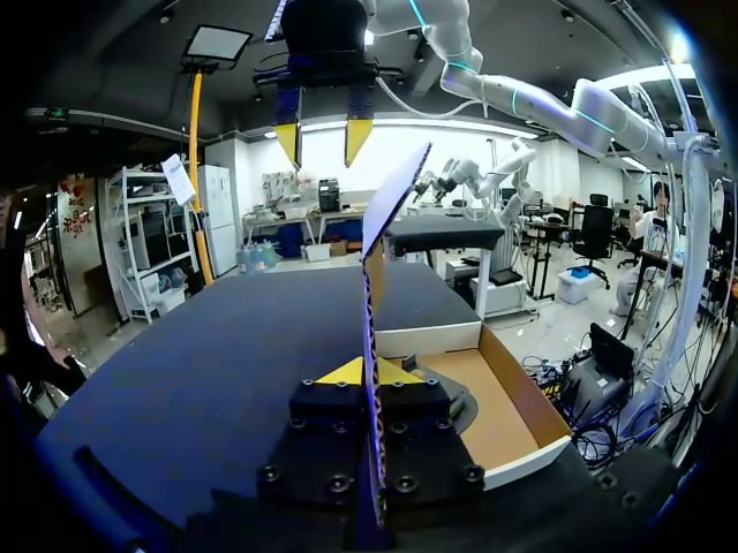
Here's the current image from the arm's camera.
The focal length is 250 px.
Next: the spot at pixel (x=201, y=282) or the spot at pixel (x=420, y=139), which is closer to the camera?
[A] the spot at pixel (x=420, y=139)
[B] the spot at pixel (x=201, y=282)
B
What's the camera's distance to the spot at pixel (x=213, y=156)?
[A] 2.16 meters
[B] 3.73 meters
B
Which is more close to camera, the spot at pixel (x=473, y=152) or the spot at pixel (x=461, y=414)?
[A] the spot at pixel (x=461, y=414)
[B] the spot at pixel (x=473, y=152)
A
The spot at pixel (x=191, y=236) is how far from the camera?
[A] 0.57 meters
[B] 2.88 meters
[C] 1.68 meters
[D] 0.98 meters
B
